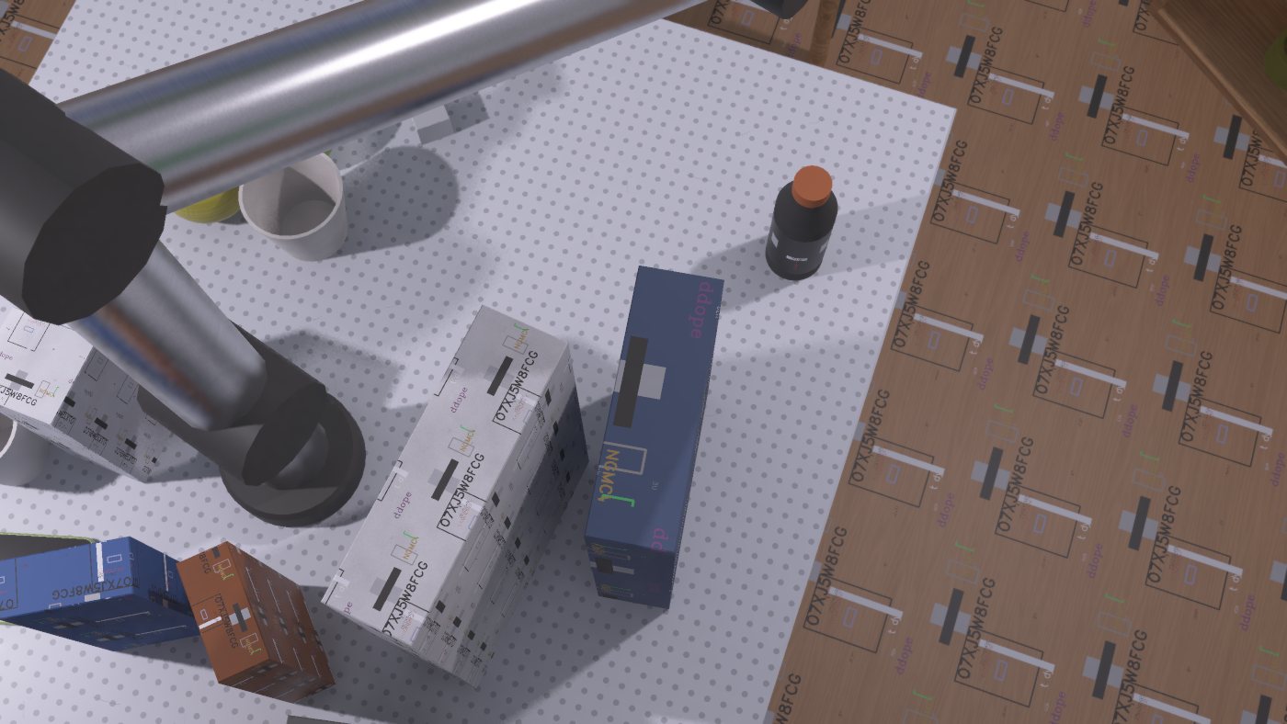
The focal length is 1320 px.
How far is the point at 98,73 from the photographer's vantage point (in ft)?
3.97

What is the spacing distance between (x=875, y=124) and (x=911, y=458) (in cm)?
77.7

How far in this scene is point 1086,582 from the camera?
1808 millimetres

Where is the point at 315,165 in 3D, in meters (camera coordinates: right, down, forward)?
(-0.276, -0.166, 1.116)

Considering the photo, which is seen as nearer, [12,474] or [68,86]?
[12,474]

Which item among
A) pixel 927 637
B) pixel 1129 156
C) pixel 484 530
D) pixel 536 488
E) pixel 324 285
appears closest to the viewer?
pixel 484 530

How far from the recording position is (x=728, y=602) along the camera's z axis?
105.7 cm

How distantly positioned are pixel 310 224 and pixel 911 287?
1.04 metres

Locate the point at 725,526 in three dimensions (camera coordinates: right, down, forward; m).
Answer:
(0.067, 0.134, 1.076)

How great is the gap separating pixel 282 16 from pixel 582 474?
52.1 centimetres

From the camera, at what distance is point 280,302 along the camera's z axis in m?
1.14

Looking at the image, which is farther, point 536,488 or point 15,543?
point 15,543

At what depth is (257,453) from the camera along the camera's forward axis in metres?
0.89

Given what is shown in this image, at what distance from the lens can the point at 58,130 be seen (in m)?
0.59

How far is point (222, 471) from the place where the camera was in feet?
3.47

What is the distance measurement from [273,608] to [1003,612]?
3.793 feet

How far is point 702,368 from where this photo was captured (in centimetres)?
85.2
